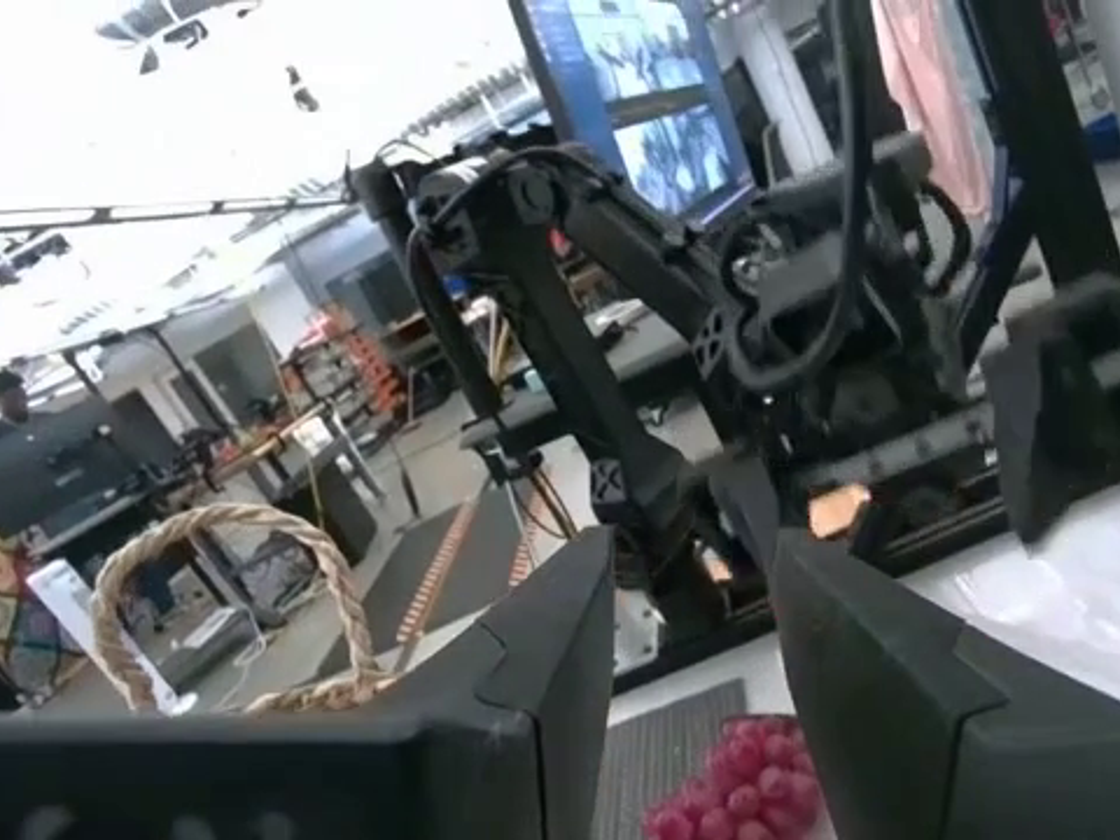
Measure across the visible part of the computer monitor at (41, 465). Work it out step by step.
True size: about 40.6 cm
Edge pixels: (23, 427), (62, 510)
Size in the image = sqrt((62 - 23)^2 + (510 - 427)^2) = 92 px
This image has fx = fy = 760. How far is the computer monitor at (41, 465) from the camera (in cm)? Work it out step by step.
Depth = focal length * true size / size in the image = 760 * 40.6 / 92 = 335.4 cm
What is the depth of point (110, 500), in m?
3.496
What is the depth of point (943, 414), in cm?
29.8
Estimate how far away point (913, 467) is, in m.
0.302
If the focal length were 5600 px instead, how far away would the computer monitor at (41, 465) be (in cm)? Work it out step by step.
Depth = focal length * true size / size in the image = 5600 * 40.6 / 92 = 2471.3 cm
